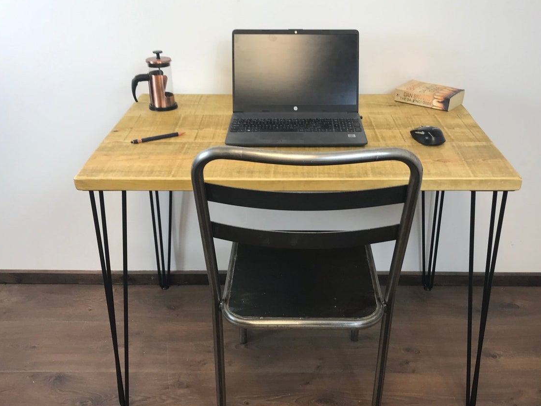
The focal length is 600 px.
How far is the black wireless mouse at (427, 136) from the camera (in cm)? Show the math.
Edges: (411, 136), (444, 136)
Physical span ≈ 8.7 cm
Span in pixels = 444 - 411 = 33 px
Distance = focal length · physical span / span in pixels = 600 · 8.7 / 33 = 158.2 cm
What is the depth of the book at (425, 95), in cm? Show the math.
Edges: (395, 89), (462, 102)
Physical span ≈ 20.8 cm
Span in pixels = √((462 - 395)² + (102 - 89)²) = 68 px
Distance = focal length · physical span / span in pixels = 600 · 20.8 / 68 = 183.5 cm
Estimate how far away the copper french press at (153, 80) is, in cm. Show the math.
Edges: (155, 50), (155, 111)
Physical span ≈ 17.7 cm
Span in pixels = 111 - 50 = 61 px
Distance = focal length · physical span / span in pixels = 600 · 17.7 / 61 = 174.1 cm
